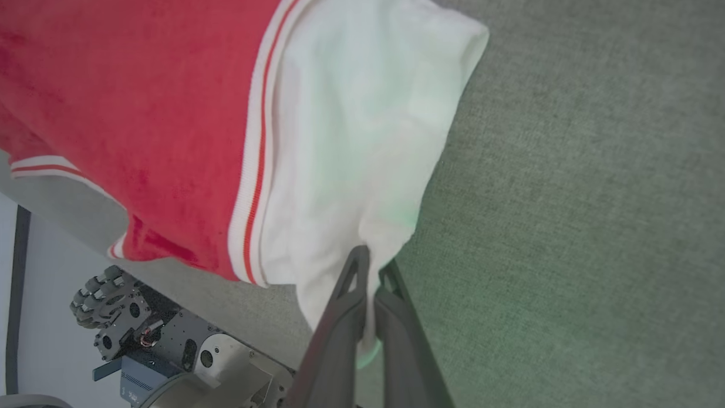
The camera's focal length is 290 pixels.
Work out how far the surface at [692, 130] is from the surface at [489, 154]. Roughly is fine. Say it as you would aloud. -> Fifty-seven millimetres.
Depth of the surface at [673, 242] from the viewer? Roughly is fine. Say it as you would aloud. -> Eighty-four millimetres.
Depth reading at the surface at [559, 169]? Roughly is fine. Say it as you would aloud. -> Ninety-four millimetres.
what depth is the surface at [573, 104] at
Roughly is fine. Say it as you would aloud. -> Ninety-one millimetres.
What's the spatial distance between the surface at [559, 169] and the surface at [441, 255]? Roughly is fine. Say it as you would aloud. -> Forty-nine millimetres.
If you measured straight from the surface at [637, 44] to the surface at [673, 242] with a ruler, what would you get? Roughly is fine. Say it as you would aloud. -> Sixty-one millimetres.
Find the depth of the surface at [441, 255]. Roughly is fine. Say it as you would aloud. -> One hundred eleven millimetres.
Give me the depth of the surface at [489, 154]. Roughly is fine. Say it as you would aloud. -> One hundred one millimetres.
